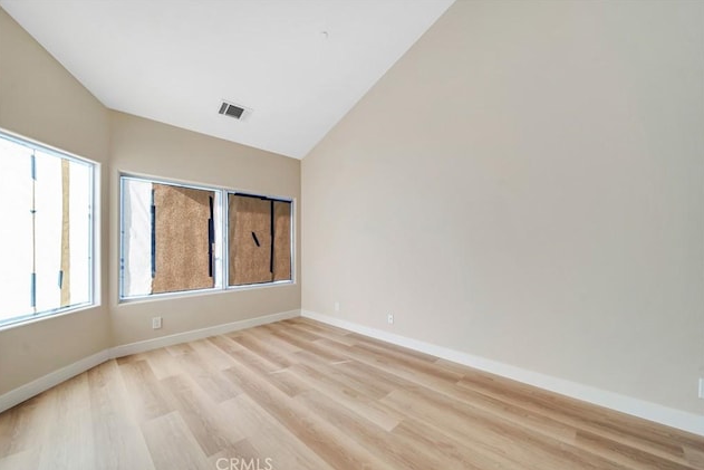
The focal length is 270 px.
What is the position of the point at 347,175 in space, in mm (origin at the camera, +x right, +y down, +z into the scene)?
(-67, -858, 3927)

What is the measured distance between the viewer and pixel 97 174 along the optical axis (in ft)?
9.06

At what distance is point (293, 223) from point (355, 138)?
1.76m

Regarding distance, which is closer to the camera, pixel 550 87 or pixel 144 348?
pixel 550 87

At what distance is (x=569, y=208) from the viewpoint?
225cm

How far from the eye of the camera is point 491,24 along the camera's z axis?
263cm

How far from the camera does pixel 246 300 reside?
3917 mm

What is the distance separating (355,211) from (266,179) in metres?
1.52

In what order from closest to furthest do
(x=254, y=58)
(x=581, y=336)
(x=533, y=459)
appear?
1. (x=533, y=459)
2. (x=581, y=336)
3. (x=254, y=58)

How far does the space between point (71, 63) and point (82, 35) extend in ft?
1.08

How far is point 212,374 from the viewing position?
252 cm

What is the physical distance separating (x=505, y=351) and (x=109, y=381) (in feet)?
11.8

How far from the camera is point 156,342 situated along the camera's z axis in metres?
3.12

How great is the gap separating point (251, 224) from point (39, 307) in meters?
2.29

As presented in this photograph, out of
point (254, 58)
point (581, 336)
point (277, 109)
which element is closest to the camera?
point (581, 336)

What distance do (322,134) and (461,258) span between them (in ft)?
9.15

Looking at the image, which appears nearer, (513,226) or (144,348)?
(513,226)

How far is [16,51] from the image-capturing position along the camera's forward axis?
198 cm

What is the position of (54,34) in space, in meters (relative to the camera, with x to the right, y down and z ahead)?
(-2.35, -1.58, 2.12)

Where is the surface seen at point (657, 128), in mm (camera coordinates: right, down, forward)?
(2150, -745, 1920)

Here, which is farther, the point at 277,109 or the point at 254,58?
the point at 277,109

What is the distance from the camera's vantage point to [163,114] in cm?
310

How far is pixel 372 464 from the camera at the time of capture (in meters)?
1.50
